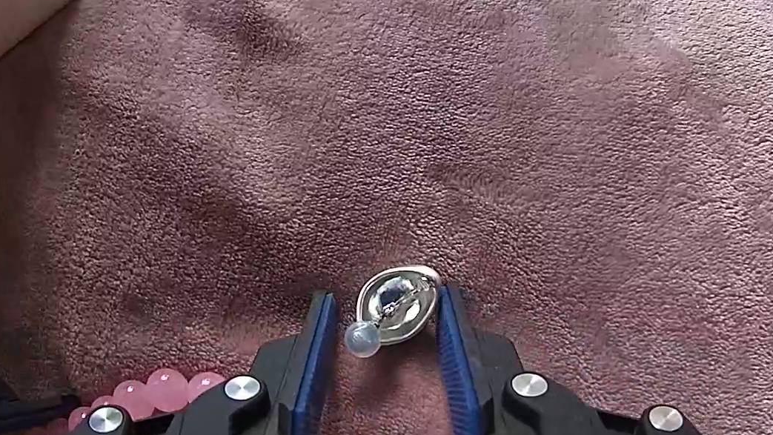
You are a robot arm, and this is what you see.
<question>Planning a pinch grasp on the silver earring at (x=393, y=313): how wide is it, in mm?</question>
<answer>18 millimetres.</answer>
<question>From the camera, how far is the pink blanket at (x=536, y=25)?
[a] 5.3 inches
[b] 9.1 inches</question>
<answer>[a]</answer>
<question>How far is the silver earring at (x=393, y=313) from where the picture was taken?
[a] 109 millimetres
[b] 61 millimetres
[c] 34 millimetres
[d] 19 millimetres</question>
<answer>[a]</answer>
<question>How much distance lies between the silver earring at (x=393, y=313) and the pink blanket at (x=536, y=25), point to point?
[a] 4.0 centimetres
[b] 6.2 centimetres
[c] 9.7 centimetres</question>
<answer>[c]</answer>
